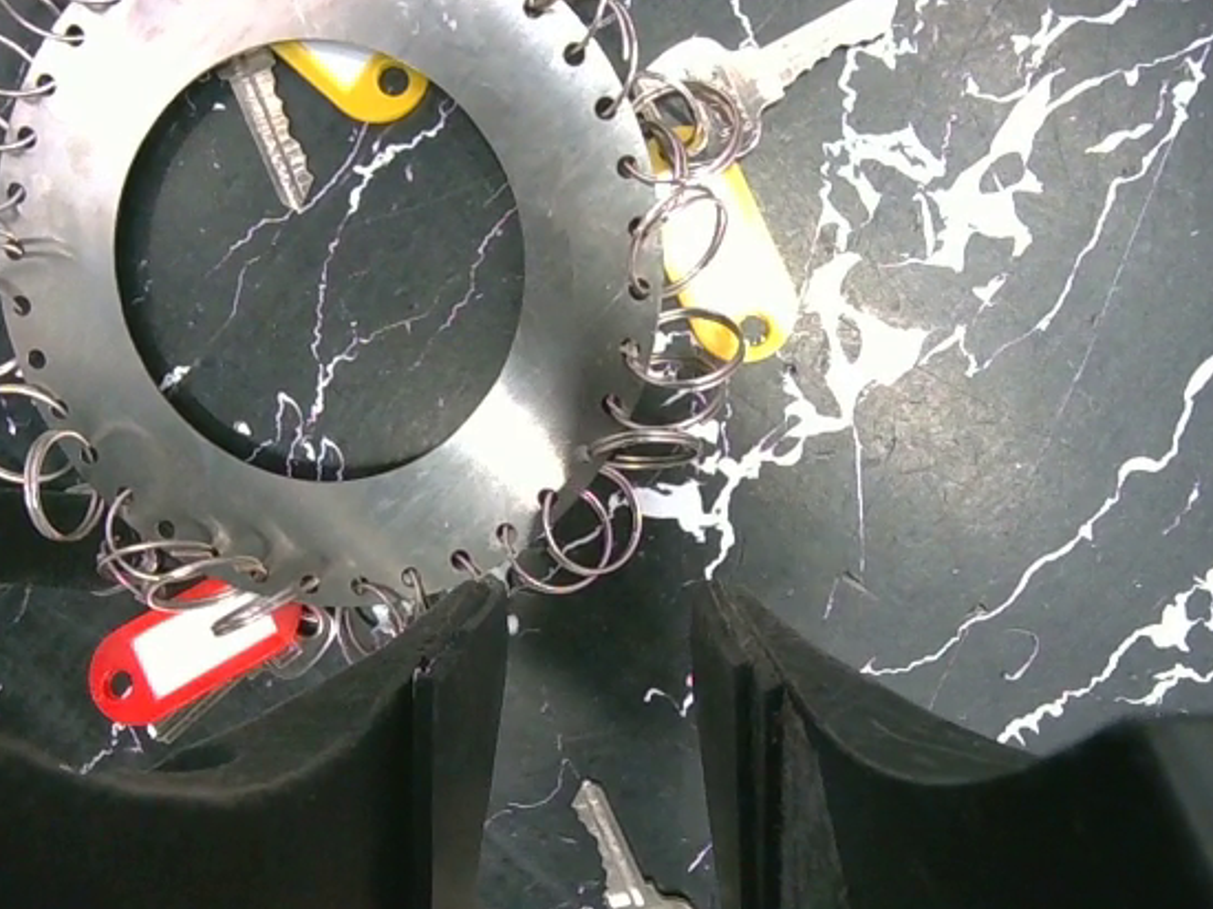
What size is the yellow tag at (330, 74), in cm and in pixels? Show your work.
Actual size ≈ 2.8 cm
Opposite edges: (283, 59), (417, 103)
Apparent size = sqrt((417 - 283)^2 + (103 - 59)^2) = 141 px
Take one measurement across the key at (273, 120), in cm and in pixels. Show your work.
Actual size ≈ 2.9 cm
Opposite edges: (243, 54), (306, 192)
Apparent size = sqrt((306 - 243)^2 + (192 - 54)^2) = 152 px
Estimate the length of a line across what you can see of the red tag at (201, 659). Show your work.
Actual size ≈ 1.8 cm
Opposite edges: (176, 614), (216, 687)
Apparent size = sqrt((216 - 176)^2 + (687 - 614)^2) = 83 px
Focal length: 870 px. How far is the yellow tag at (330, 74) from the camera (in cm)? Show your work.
Depth = focal length * actual size / apparent size = 870 * 2.8 / 141 = 17.3 cm
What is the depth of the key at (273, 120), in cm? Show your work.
Depth = focal length * actual size / apparent size = 870 * 2.9 / 152 = 16.6 cm
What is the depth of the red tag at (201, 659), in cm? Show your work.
Depth = focal length * actual size / apparent size = 870 * 1.8 / 83 = 18.9 cm
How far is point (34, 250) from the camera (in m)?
0.179
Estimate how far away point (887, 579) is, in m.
0.185
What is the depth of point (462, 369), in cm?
18.2
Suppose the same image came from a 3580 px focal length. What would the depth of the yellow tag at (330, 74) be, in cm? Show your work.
Depth = focal length * actual size / apparent size = 3580 * 2.8 / 141 = 71.1 cm
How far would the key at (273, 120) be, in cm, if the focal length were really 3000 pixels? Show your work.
Depth = focal length * actual size / apparent size = 3000 * 2.9 / 152 = 57.2 cm
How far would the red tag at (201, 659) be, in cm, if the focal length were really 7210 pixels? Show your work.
Depth = focal length * actual size / apparent size = 7210 * 1.8 / 83 = 156.4 cm
